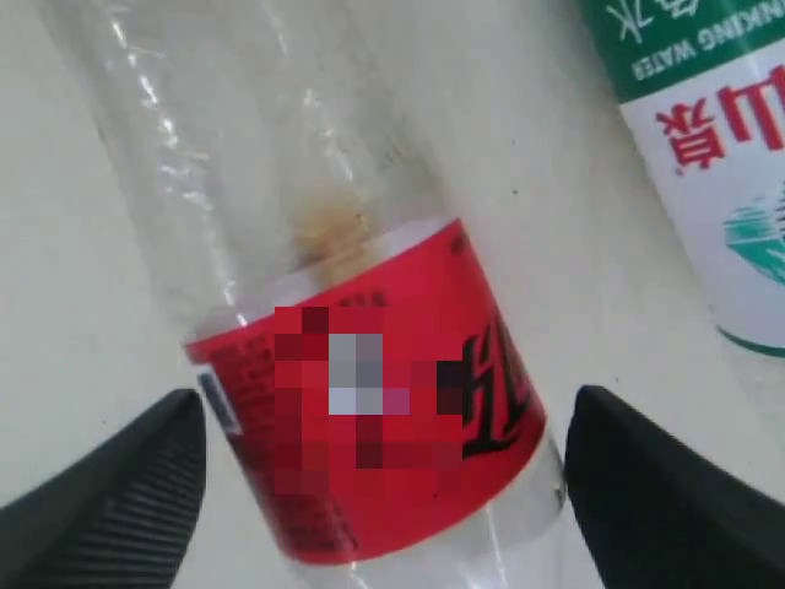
<question>Does the red-label bottle at (369, 428) lie closer than 5 cm to the tips of the claw? (Y/N)</question>
<answer>Y</answer>
<question>What left/right and up/down correction puts the green-label bottle at (712, 184) dead ahead of the jaws? A rough figure will do.</question>
<answer>Move 6 cm right and 5 cm up.</answer>
